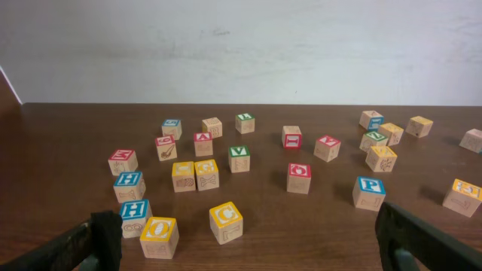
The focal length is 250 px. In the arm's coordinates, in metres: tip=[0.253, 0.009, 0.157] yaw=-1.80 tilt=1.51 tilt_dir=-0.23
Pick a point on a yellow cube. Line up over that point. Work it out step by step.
Yellow cube: pixel (224, 214)
Spot straight below the gripper: below the image
Error right in the image ≈ -0.016 m
Error up in the image ≈ 0.129 m
Image right, in the arm's axes = (cos(yaw), sin(yaw)) = (cos(-1.80), sin(-1.80)) = (-0.227, -0.974)
Image up, in the arm's axes = (-sin(yaw), cos(yaw)) = (0.974, -0.227)
Move = error right × image right + error up × image up = -0.016 × (-0.227, -0.974) + 0.129 × (0.974, -0.227) = (0.129, -0.014) m
Goal = tip + move = (0.253, 0.009) + (0.129, -0.014) = (0.382, -0.005) m
Distance to move = √(0.129² + (-0.014)²) = 0.130 m
Already lined up (within 0.02 m)? 0.130 ≥ 0.02, so no
